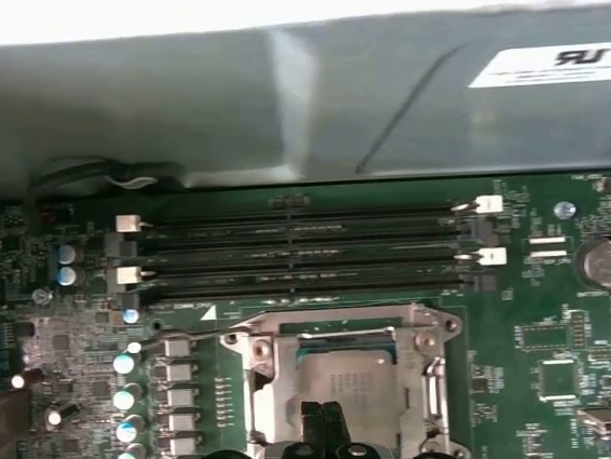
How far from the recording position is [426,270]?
182mm

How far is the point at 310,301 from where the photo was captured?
0.598ft

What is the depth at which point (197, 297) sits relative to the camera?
180 millimetres

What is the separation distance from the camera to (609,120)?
0.392 ft

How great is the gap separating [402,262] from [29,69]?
0.146 meters

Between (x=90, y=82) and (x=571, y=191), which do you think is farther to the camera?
(x=571, y=191)

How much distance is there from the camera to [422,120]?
11.0 centimetres

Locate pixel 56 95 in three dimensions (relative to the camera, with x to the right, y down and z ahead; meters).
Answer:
(-0.053, -0.029, 0.090)

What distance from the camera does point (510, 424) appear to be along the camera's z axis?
7.19 inches

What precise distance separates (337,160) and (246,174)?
0.044m

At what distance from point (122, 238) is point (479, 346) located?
15.8cm

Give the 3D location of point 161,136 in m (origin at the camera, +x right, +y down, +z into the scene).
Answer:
(-0.042, -0.027, 0.123)

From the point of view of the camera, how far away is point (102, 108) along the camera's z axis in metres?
0.098

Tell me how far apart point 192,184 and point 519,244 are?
0.472 ft

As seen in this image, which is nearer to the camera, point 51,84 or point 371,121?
point 51,84

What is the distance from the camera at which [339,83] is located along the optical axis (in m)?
0.085

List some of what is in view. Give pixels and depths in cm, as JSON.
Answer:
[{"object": "coin battery", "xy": [603, 261], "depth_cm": 18.2}, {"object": "grey metal cpu cover", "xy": [422, 377], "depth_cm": 17.6}, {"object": "thin lever rod", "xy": [178, 333], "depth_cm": 18.1}, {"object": "case wall", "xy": [269, 99], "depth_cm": 9.8}]

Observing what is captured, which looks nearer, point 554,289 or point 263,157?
point 263,157
